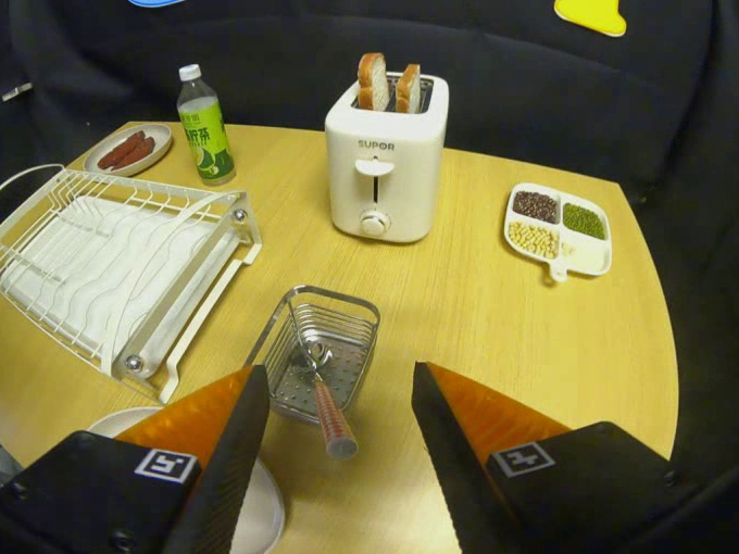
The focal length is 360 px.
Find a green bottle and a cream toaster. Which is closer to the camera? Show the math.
Green bottle: pixel (200, 112), depth ≈ 41.5 cm
Cream toaster: pixel (384, 142), depth ≈ 31.0 cm
Compare the depths: 31.0 < 41.5
Answer: cream toaster
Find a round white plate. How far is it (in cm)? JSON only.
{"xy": [123, 419], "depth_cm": 21.4}
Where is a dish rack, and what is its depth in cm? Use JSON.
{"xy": [113, 256], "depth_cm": 39.1}
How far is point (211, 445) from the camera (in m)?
0.080
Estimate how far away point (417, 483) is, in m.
0.197
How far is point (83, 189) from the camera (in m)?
0.508
